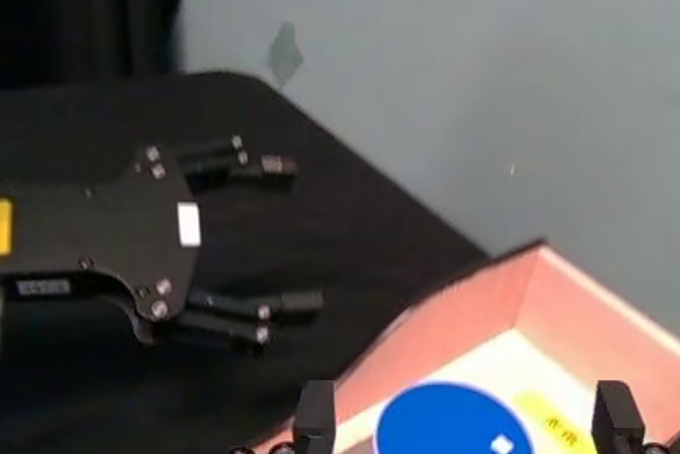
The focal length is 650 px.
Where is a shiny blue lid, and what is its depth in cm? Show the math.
Pixel: (453, 449)
Edge pixels: (377, 450), (533, 450)
Size in the image = 533 - 377 = 156 px
Actual size ≈ 4.9 cm
Distance = focal length * actual size / size in the image = 650 * 4.9 / 156 = 20.4 cm
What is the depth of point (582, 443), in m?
0.288
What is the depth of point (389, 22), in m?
0.587
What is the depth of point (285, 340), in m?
0.421
